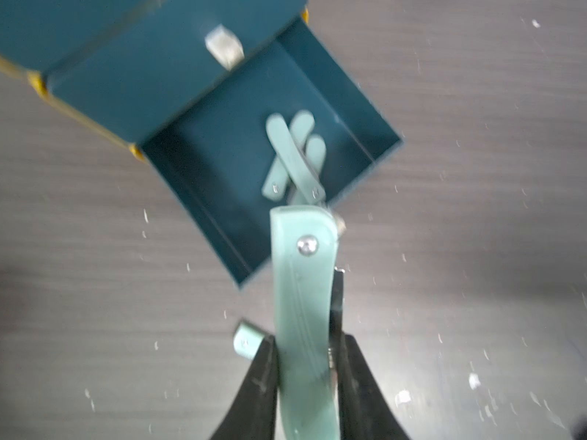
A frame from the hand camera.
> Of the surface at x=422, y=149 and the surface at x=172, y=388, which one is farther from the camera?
the surface at x=422, y=149
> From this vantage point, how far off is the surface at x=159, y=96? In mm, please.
171 millimetres
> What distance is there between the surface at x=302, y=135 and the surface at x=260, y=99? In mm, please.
64 millimetres
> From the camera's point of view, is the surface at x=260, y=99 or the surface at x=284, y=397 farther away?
the surface at x=260, y=99
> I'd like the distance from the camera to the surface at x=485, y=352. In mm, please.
251 millimetres
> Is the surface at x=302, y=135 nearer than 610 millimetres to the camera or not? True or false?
true
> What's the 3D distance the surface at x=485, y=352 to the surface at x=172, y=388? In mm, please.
312 millimetres
